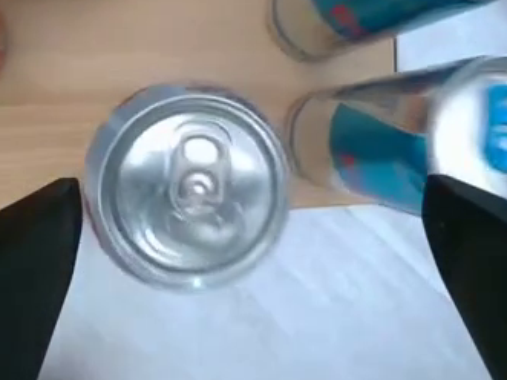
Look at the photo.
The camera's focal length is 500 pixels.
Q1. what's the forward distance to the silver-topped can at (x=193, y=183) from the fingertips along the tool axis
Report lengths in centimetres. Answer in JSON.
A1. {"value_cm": 1.9}

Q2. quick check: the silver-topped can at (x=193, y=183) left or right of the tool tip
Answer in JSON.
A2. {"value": "left"}

